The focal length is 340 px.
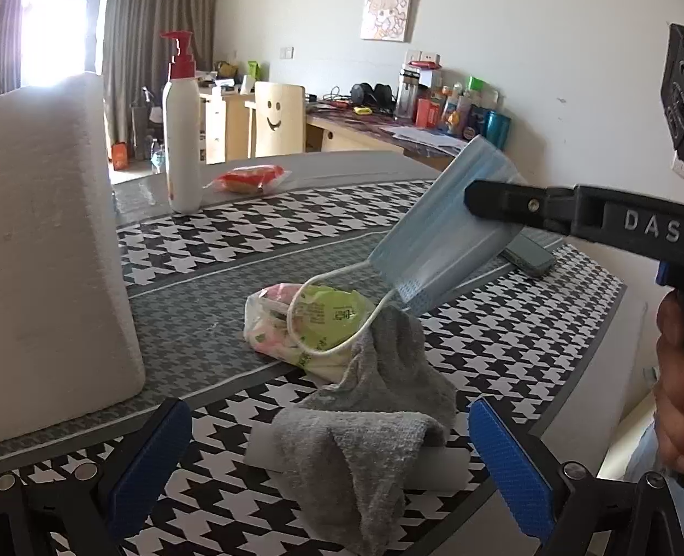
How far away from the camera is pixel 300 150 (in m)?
1.08

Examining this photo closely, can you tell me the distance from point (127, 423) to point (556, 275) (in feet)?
1.42

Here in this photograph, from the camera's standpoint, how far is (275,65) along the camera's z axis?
205.6 cm

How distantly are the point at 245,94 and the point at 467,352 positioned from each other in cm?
183.9

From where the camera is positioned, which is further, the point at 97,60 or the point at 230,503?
the point at 97,60

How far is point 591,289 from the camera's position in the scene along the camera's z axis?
33.9 cm

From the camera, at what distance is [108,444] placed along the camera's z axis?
12.5cm

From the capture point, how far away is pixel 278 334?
0.20 m

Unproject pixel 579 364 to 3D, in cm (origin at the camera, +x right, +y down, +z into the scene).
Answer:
(20.1, 6.9, 22.5)

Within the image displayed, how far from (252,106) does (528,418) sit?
1.47 m

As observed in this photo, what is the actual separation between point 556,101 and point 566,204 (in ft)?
3.82

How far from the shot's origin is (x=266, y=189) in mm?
388

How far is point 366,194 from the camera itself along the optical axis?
0.44 meters

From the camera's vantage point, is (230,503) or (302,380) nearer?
(230,503)

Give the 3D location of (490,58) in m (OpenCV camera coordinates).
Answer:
(0.566, -0.841, 0.986)

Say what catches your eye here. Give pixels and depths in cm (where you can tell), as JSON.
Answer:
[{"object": "pump bottle", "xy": [182, 140], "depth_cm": 29.1}, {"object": "blue mask", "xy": [442, 227], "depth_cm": 16.7}, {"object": "checkered table", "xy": [518, 358], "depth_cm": 22.3}, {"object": "counter", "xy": [196, 337], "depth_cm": 19.8}, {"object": "white foam box", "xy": [10, 260]}, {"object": "gray sock", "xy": [371, 446], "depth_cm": 10.4}]

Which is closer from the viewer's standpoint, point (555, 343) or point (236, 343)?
point (236, 343)

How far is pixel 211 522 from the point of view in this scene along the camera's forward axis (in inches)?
4.28
